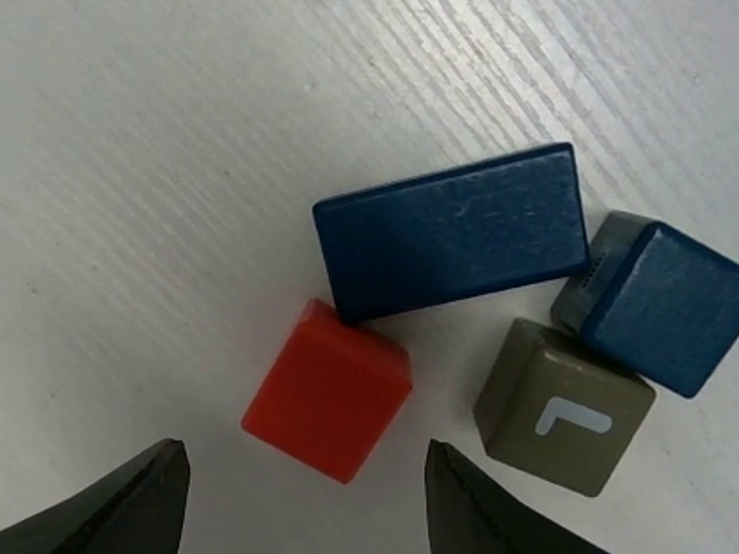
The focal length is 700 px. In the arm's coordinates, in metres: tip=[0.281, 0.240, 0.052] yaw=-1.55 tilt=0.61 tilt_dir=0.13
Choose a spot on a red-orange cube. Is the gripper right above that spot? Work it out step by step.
Red-orange cube: at (336, 387)
Where the gripper would land: (311, 439)
Gap right in the image ~ 0.005 m
Gap up in the image ~ 0.013 m
Image right, in the arm's axes = (cos(yaw), sin(yaw)) = (cos(-1.55), sin(-1.55)) = (0.021, -1.000)
Image up, in the arm's axes = (-sin(yaw), cos(yaw)) = (1.000, 0.021)
Move = gap right * image right + gap up * image up = 0.005 * (0.021, -1.000) + 0.013 * (1.000, 0.021) = (0.013, -0.005) m
Goal = tip + move = (0.281, 0.240) + (0.013, -0.005) = (0.294, 0.235) m
Length of the move = sqrt(0.013**2 + (-0.005)**2) = 0.014 m
Lined up (within 0.02 m)? 0.014 < 0.02, so yes
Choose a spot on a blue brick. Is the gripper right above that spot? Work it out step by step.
Blue brick: at (485, 228)
Where the gripper would land: (311, 439)
Gap right in the image ~ 0.038 m
Gap up in the image ~ 0.047 m
Image right, in the arm's axes = (cos(yaw), sin(yaw)) = (cos(-1.55), sin(-1.55)) = (0.021, -1.000)
Image up, in the arm's axes = (-sin(yaw), cos(yaw)) = (1.000, 0.021)
Move = gap right * image right + gap up * image up = 0.038 * (0.021, -1.000) + 0.047 * (1.000, 0.021) = (0.048, -0.037) m
Goal = tip + move = (0.281, 0.240) + (0.048, -0.037) = (0.329, 0.203) m
Length of the move = sqrt(0.048**2 + (-0.037)**2) = 0.061 m
Lined up (within 0.02 m)? 0.061 >= 0.02, so no
